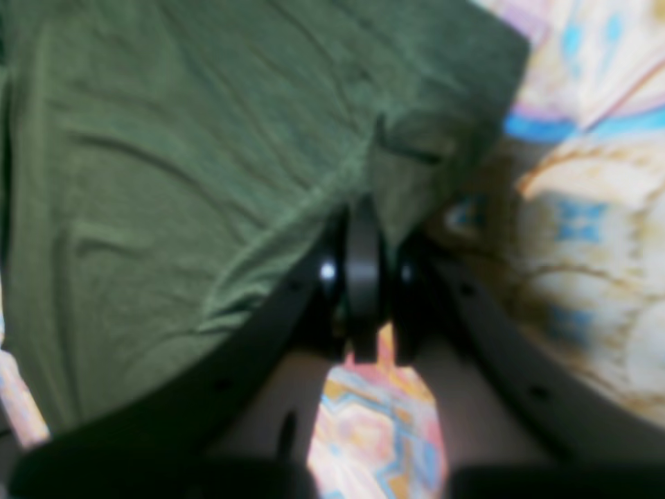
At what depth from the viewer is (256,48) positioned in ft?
0.466

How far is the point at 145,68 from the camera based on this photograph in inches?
7.41

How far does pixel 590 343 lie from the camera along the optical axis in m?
0.094

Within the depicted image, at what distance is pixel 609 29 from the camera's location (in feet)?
0.258

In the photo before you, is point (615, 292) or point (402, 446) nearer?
point (615, 292)

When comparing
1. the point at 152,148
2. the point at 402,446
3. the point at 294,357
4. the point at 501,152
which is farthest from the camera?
the point at 152,148

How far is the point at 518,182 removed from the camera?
0.323ft

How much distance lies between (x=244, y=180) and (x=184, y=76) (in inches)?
2.12

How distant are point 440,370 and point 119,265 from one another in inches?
9.18

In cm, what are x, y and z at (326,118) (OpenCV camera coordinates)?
(-0.1, -4.4, 12.9)

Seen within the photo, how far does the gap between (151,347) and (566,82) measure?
0.869 ft

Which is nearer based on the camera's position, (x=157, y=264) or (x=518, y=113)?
(x=518, y=113)

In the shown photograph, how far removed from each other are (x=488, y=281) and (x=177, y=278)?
0.544 feet

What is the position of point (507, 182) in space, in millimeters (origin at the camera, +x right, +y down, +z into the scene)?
(49, -19, 100)

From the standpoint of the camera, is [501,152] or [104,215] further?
[104,215]

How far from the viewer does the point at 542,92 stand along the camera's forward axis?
0.090 metres

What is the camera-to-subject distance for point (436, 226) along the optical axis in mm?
108

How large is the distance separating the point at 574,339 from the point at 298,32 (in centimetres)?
12.7

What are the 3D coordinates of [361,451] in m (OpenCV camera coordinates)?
(0.013, 0.088, 0.164)

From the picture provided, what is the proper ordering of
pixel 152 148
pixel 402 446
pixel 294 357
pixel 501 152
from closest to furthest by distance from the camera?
pixel 294 357 → pixel 501 152 → pixel 402 446 → pixel 152 148

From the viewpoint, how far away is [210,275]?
0.634 ft

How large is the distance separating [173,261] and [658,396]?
21.1cm

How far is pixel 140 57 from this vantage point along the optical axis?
0.189 metres
